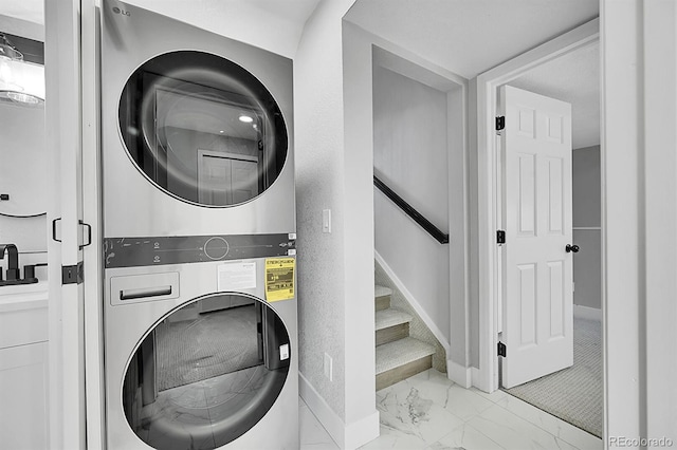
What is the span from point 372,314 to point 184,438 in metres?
0.93

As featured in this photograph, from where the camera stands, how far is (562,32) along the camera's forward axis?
1.60 m

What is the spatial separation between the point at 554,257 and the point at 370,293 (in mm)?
1570

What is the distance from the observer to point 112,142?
936 millimetres

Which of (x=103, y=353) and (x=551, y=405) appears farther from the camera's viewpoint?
(x=551, y=405)

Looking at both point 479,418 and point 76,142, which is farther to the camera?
point 479,418

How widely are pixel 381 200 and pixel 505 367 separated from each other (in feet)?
5.43

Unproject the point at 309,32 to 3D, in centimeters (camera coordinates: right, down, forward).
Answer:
(-18, -118, 174)

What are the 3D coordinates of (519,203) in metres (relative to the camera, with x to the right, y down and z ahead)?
(1.28, -0.15, 1.99)

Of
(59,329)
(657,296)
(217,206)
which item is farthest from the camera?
(217,206)

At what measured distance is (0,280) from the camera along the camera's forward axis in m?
1.12

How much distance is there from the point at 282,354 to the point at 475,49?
201cm

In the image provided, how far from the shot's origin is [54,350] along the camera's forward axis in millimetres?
844

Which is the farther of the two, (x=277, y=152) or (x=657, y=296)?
(x=277, y=152)

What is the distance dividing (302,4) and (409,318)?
230cm

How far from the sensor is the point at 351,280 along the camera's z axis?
1428mm

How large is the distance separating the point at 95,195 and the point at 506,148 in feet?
7.26

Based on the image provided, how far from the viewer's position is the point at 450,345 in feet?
6.93

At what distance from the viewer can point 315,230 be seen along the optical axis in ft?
5.49

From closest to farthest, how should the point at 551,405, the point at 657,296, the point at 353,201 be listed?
1. the point at 657,296
2. the point at 353,201
3. the point at 551,405

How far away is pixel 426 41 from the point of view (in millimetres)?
1656

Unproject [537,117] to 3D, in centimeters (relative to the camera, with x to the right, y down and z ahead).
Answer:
(145, -78, 206)

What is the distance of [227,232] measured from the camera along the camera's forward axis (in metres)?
1.11
